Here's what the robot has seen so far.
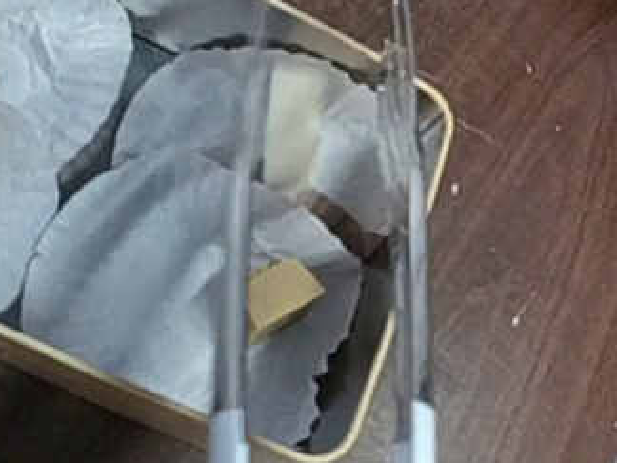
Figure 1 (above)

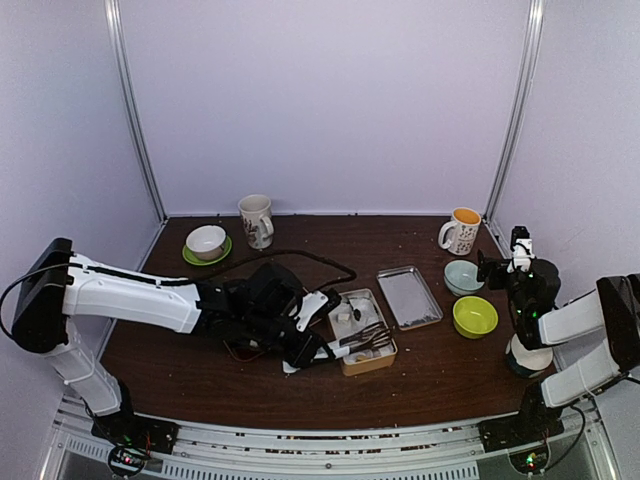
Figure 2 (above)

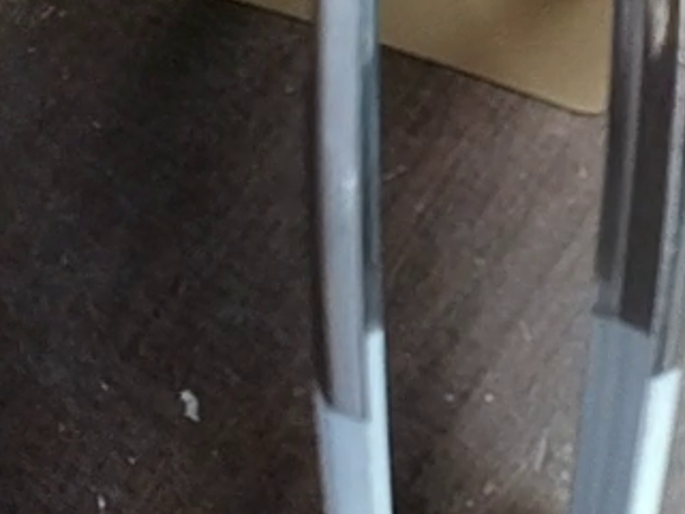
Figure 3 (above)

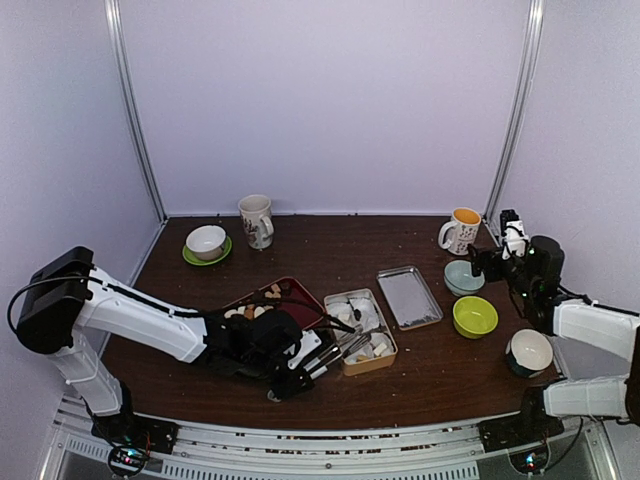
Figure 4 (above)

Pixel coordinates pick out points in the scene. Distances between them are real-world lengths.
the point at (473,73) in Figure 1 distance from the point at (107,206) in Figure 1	0.171 metres
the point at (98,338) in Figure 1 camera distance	0.169 metres
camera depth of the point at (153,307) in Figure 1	0.178 metres
